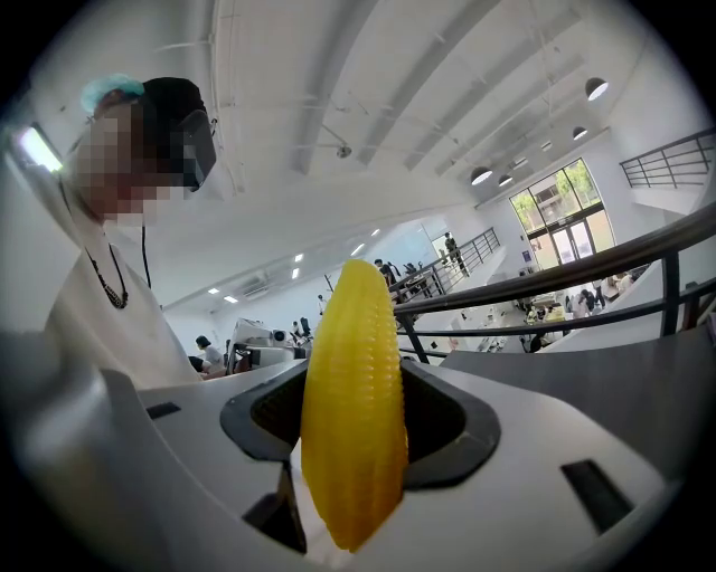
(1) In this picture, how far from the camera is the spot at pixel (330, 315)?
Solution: Around 90 millimeters
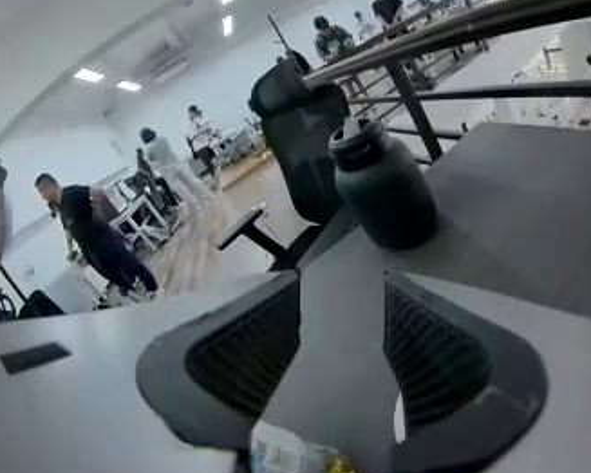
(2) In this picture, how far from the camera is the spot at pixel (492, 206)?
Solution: Around 353 millimeters
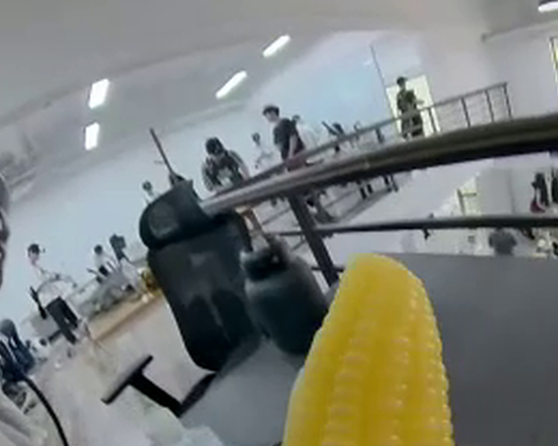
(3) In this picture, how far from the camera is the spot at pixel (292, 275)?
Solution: Around 528 millimeters
